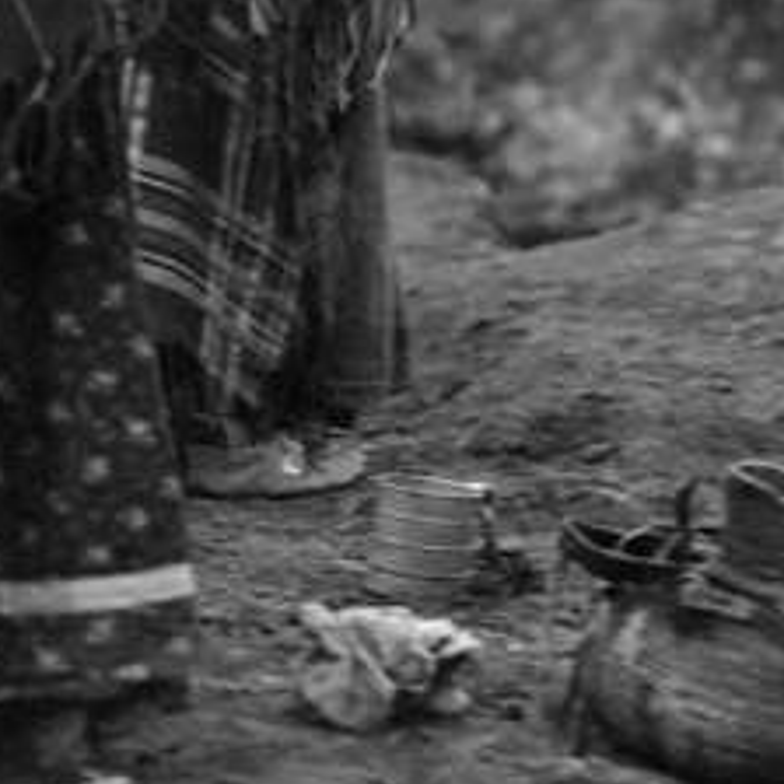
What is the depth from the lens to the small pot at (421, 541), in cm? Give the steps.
Edge pixels: (429, 473), (429, 611)
Physical span parallel to the image plane ≈ 19.8 cm
Span in pixels = 611 - 473 = 138 px
Focal length ≈ 2830 px
Distance from the camera = focal length × physical span / span in pixels = 2830 × 19.8 / 138 = 406.0 cm
